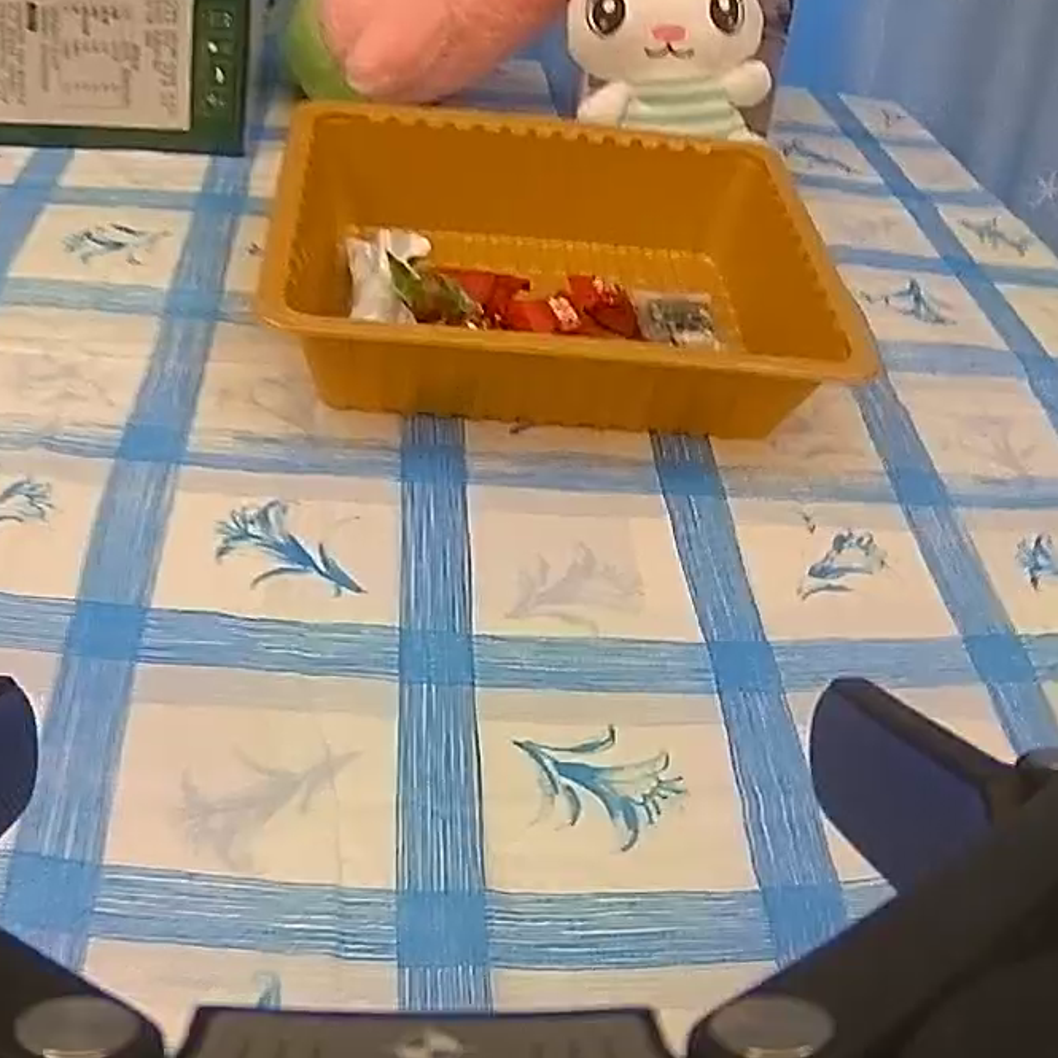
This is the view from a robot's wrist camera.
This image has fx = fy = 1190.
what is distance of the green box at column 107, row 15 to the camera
687 mm
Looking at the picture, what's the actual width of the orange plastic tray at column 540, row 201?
275 mm
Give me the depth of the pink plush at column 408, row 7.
749 mm
